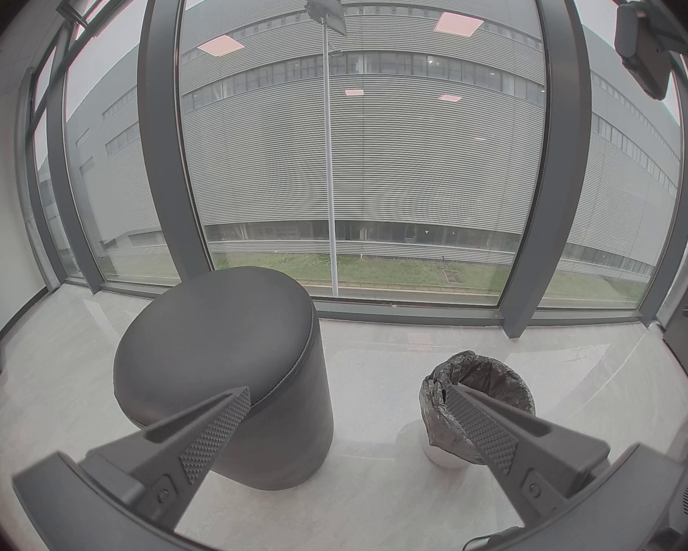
Of the two, pixel (337, 413) and pixel (348, 386), which one is farther back?
Answer:
Pixel (348, 386)
Of the two, pixel (394, 386) and pixel (301, 409), which one is farther back?
Answer:
Pixel (394, 386)
What's the range from the camera to pixel (442, 120) (inches)?
Answer:
21.4 in
Where along the depth axis is pixel (471, 181), counting from the camera (inches)?
Answer:
24.6 in
Report the depth value at pixel (421, 140). I need it in inches.
Answer:
23.2 in
Give the 3D distance separating pixel (337, 413) and pixel (301, 409). I need it in inches.
Answer:
15.4 in
how far apart pixel (442, 120) and pixel (421, 140)
I need it in inches.
Answer:
3.9 in
